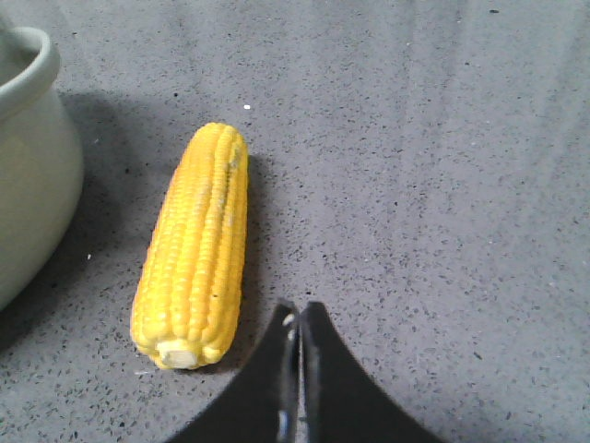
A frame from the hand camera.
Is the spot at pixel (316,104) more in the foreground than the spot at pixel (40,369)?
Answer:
no
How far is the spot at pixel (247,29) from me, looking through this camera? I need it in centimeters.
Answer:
46.3 cm
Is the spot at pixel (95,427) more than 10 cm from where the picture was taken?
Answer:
yes
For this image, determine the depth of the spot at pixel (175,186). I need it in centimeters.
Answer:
25.1 cm
